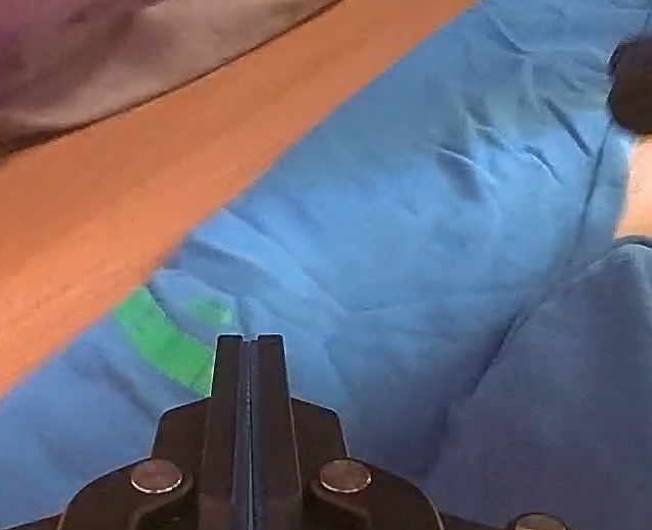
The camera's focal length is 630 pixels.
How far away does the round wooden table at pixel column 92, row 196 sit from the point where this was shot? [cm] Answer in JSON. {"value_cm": 31.1}
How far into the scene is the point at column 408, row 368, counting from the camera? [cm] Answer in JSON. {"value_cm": 25.4}
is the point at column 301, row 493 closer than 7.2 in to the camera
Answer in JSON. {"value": true}
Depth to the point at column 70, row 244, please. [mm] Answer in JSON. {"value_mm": 295}
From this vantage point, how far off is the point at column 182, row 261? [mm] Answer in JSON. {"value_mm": 273}
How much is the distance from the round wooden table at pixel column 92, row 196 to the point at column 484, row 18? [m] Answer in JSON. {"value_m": 0.269}
